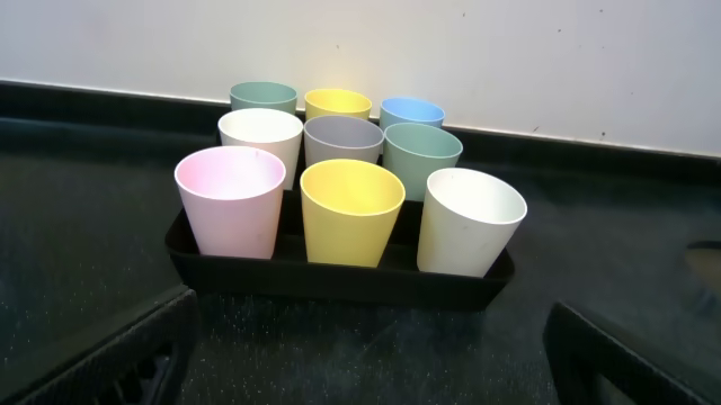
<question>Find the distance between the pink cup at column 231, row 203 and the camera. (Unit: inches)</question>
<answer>That's 9.2 inches.</answer>
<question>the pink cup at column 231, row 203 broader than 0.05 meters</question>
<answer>yep</answer>
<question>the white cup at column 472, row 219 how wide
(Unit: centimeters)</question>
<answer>Roughly 6.9 centimeters.</answer>
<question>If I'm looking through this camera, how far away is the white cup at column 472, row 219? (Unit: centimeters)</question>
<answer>About 25.5 centimeters.</answer>
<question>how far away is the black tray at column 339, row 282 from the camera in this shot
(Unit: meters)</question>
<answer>0.275 meters.</answer>
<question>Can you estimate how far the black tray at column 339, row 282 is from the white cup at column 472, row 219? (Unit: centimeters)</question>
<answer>roughly 10.7 centimeters</answer>
